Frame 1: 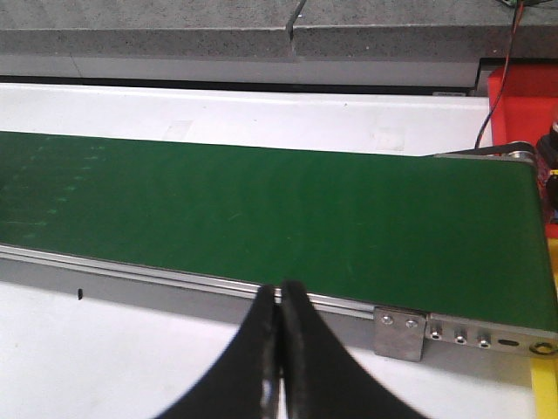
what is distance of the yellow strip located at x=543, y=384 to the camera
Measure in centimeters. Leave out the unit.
28.1

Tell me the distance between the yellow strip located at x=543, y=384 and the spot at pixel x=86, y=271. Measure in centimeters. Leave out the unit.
35.4

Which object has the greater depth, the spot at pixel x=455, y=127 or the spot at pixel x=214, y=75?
spot at pixel x=214, y=75

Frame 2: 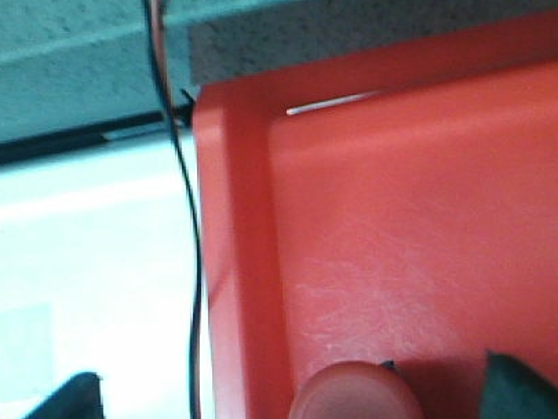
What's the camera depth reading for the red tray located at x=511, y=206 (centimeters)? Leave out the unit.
26.3

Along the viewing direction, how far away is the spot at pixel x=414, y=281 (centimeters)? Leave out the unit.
26.5

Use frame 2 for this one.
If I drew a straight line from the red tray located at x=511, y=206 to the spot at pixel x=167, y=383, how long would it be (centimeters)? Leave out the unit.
15.7

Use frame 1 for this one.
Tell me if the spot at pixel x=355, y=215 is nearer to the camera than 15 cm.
nope

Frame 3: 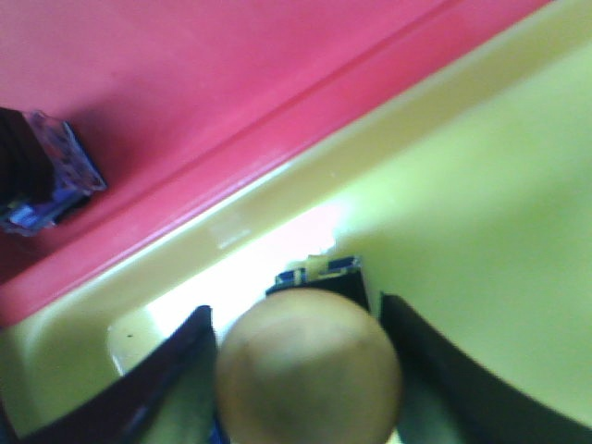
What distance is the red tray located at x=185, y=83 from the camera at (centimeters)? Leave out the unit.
17.6

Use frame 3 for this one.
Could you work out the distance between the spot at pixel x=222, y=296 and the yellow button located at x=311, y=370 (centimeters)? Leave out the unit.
8.9

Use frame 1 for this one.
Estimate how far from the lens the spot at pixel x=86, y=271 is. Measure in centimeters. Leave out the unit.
37.2

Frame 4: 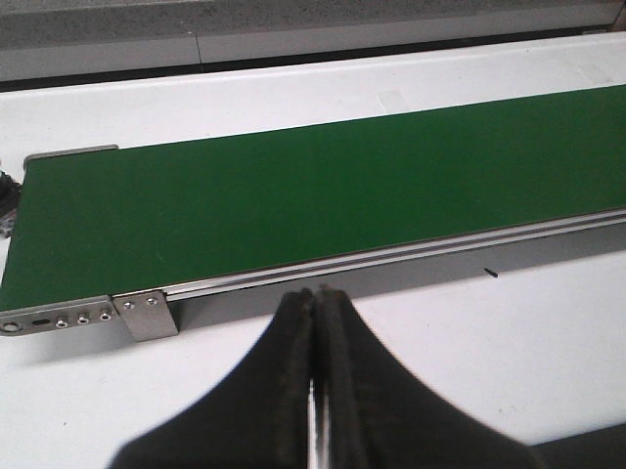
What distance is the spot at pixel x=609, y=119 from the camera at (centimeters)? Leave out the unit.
46.5

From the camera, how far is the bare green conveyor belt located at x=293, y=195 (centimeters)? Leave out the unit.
39.8

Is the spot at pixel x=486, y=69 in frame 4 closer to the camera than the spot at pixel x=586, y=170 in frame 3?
nope

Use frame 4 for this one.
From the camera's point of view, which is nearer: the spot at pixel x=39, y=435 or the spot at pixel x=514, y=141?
spot at pixel x=39, y=435

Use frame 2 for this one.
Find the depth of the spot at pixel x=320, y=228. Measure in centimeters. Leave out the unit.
28.0

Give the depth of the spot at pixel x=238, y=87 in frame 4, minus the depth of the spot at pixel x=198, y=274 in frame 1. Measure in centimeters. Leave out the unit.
27.1

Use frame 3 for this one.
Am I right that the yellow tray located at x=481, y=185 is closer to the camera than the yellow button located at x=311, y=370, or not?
nope

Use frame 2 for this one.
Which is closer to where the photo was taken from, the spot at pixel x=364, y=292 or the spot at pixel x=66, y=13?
spot at pixel x=66, y=13

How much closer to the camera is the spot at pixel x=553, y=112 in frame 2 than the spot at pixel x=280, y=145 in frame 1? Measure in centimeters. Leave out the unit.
25.5

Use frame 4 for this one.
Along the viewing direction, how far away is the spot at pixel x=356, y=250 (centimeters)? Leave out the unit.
36.3

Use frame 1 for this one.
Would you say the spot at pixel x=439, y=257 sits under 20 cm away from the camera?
nope

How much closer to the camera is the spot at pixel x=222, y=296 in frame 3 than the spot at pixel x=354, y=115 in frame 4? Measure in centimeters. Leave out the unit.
39.6

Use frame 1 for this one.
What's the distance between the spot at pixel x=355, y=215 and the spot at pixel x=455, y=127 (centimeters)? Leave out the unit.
23.0

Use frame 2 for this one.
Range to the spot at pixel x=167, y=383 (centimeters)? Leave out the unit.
28.2

